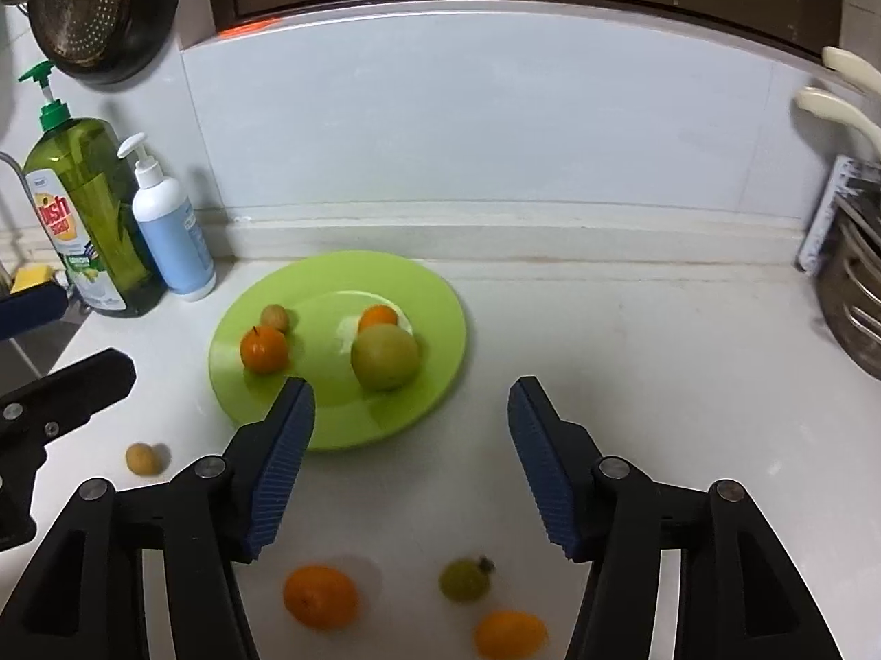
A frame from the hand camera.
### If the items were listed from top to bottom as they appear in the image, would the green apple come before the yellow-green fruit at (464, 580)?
yes

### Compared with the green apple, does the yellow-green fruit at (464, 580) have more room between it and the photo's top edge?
yes

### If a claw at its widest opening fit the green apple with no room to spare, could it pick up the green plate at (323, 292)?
no

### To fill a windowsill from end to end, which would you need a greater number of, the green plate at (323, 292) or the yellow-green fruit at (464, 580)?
the yellow-green fruit

